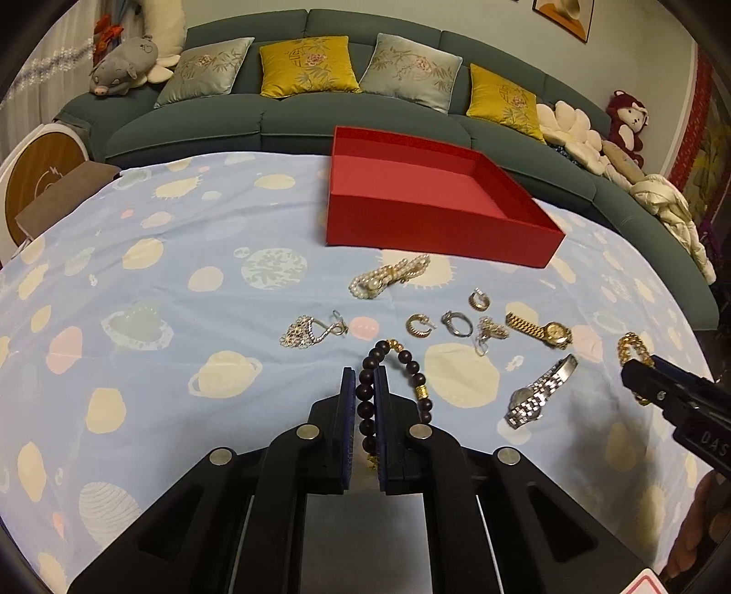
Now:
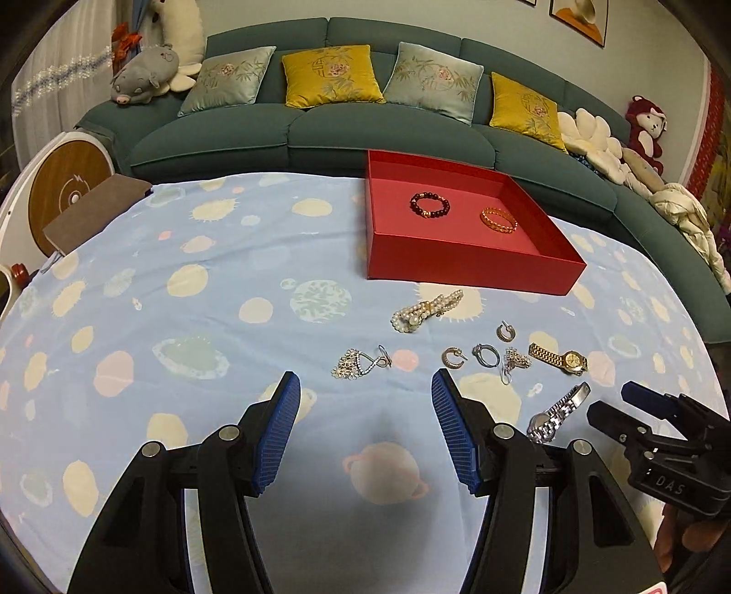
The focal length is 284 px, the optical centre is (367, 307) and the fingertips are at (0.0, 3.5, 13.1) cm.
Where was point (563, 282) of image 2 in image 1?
[541, 253]
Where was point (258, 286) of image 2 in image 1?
[211, 255]
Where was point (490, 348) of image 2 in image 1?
[462, 317]
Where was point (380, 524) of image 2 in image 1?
[339, 521]
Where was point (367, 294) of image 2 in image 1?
[325, 261]
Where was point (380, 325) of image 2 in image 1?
[337, 291]
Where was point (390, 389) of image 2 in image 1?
[344, 359]
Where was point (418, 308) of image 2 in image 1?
[379, 272]
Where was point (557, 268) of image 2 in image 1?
[533, 238]
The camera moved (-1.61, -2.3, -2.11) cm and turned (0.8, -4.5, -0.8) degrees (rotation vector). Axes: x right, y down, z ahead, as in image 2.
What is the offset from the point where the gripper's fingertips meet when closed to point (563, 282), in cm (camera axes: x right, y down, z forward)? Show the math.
Match in image 1: (541, 253)
Lens distortion: too large to triangulate
Depth by eye ≈ 25.7 cm
Right of the camera ≈ 21.6 cm
Down from the camera ≈ -2.8 cm
From the fingertips = (right, down, depth) − fingertips = (21.6, -2.8, 25.7) − (0.0, 3.5, 13.1) = (21.6, -6.3, 12.6) cm
Between the fingers? no
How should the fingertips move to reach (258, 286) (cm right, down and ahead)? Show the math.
Match in image 1: (211, 255)
Lens distortion: too large to triangulate
Depth by eye ≈ 23.9 cm
Right of the camera ≈ -9.7 cm
Down from the camera ≈ -1.9 cm
From the fingertips = (right, down, depth) − fingertips = (-9.7, -1.9, 23.9) − (0.0, 3.5, 13.1) = (-9.7, -5.4, 10.8) cm
Between the fingers? no
